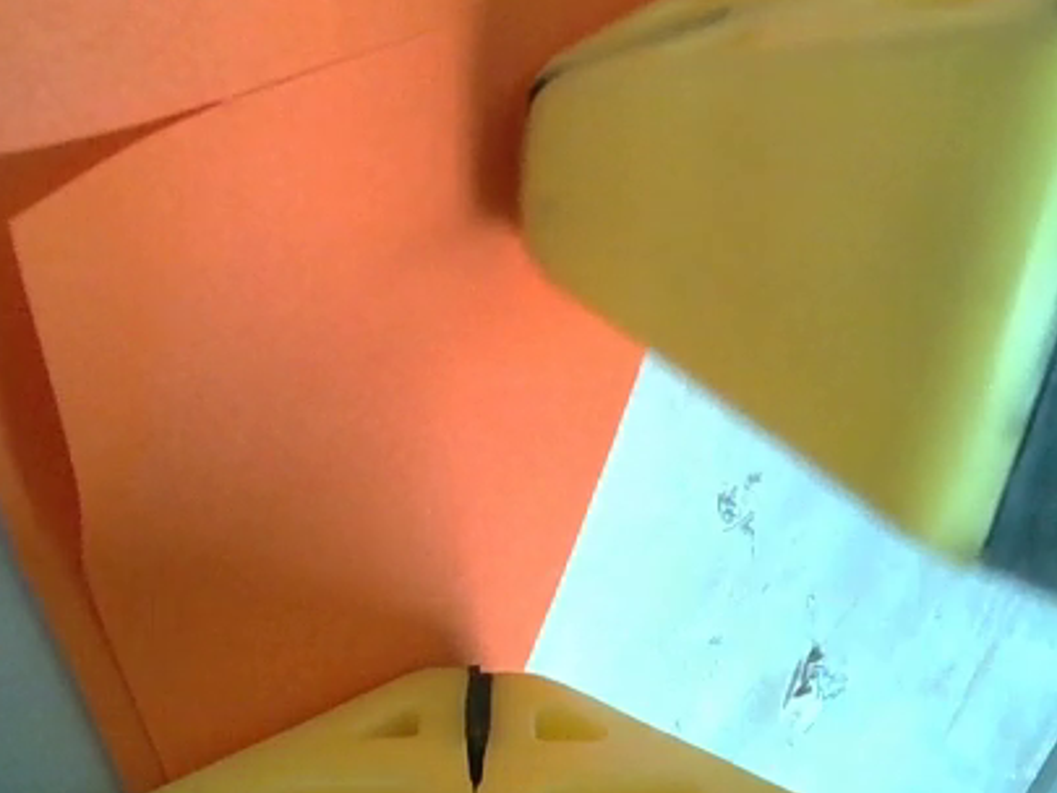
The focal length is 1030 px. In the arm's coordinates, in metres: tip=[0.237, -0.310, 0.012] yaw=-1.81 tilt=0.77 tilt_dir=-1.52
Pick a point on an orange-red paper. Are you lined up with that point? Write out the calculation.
Orange-red paper: at (189, 9)
Where the gripper would land if lowered vertically: (452, 716)
Error right in the image ≈ -0.023 m
Error up in the image ≈ 0.061 m
Image right, in the arm's axes = (cos(yaw), sin(yaw)) = (cos(-1.81), sin(-1.81)) = (-0.237, -0.972)
Image up, in the arm's axes = (-sin(yaw), cos(yaw)) = (0.972, -0.237)
Move = error right × image right + error up × image up = -0.023 × (-0.237, -0.972) + 0.061 × (0.972, -0.237) = (0.065, 0.008) m
New position = tip + move = (0.237, -0.310) + (0.065, 0.008) = (0.302, -0.302) m
Distance to move = √(0.065² + 0.008²) = 0.065 m
Lined up (within 0.02 m)? 0.065 ≥ 0.02, so no
